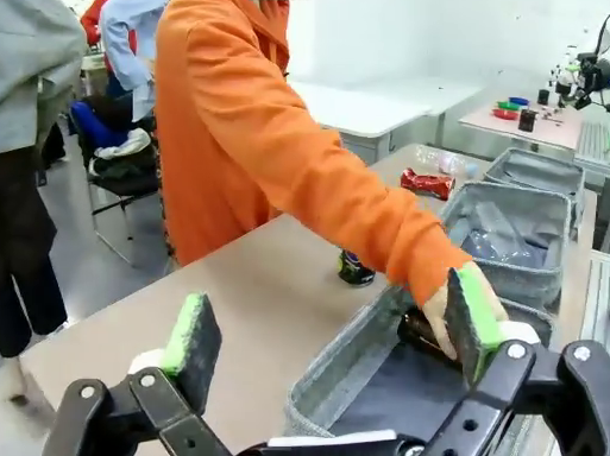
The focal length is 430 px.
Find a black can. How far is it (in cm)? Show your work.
Position in the image: (351, 278)
Opposite edges: (339, 259), (368, 284)
Size in pixels = √((368 - 339)² + (284 - 259)²) = 38 px
Physical size ≈ 6.2 cm
Distance = focal length × physical size / size in pixels = 430 × 6.2 / 38 = 70.2 cm
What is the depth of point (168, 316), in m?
0.571
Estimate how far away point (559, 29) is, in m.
2.943
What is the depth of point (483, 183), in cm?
80.4
